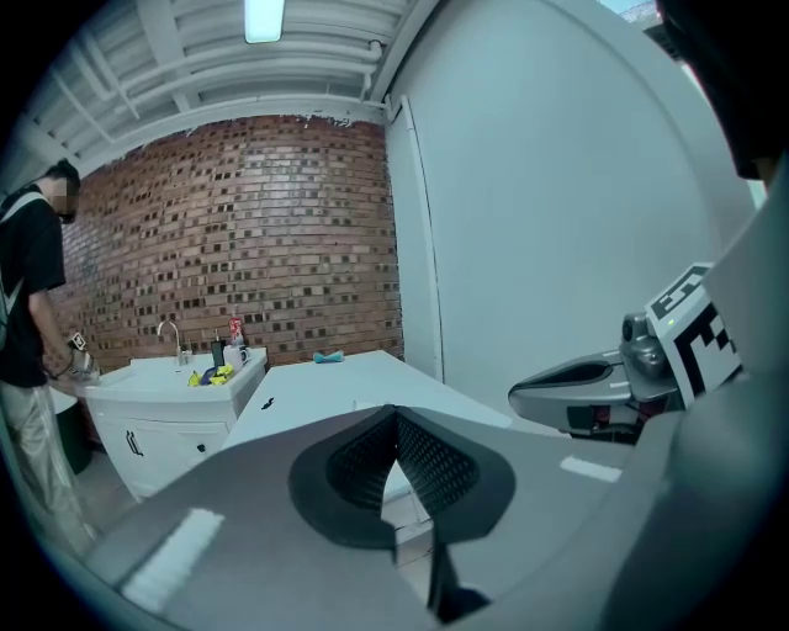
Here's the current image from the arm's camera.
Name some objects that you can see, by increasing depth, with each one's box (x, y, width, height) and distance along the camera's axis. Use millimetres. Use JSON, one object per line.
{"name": "white mug", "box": [224, 346, 26, 26], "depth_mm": 705}
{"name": "red bottle", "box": [229, 316, 15, 30], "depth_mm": 787}

